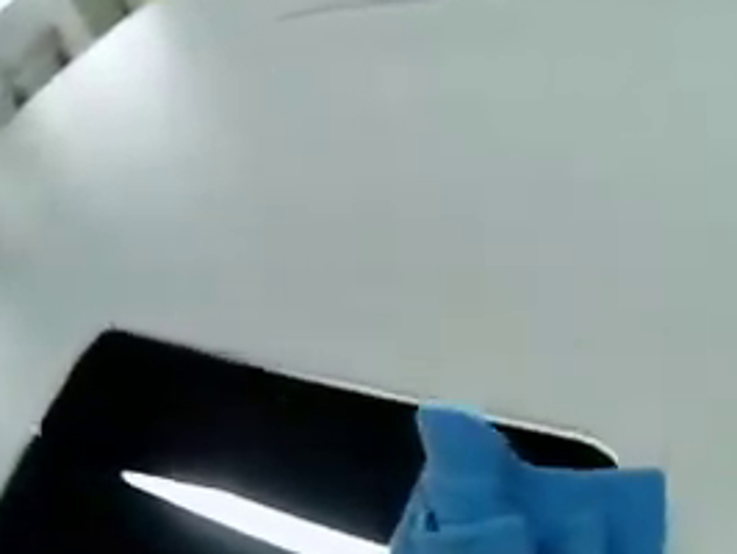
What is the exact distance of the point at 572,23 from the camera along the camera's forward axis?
0.324m

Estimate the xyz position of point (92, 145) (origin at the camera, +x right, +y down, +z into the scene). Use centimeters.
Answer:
(-23.0, -11.5, 44.0)

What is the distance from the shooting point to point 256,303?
0.229 meters

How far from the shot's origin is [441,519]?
115 millimetres

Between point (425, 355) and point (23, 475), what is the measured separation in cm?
17.9

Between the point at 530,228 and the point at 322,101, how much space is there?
0.176m

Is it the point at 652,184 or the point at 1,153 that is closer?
the point at 652,184

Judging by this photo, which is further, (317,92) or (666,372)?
(317,92)

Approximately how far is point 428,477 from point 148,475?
11.1 cm

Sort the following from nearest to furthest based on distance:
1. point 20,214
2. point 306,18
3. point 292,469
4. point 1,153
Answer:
point 292,469 < point 20,214 < point 306,18 < point 1,153

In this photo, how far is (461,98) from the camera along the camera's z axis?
0.289 metres

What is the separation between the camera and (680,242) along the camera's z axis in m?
0.183

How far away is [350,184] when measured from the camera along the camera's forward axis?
0.264 m

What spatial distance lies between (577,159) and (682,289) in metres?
0.081

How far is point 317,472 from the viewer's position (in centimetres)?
16.3

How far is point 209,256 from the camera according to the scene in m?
0.263

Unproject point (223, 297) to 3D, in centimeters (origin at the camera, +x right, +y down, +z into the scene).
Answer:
(-6.1, 0.7, 23.9)

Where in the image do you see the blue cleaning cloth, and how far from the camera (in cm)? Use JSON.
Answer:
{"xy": [511, 549], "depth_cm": 10.3}
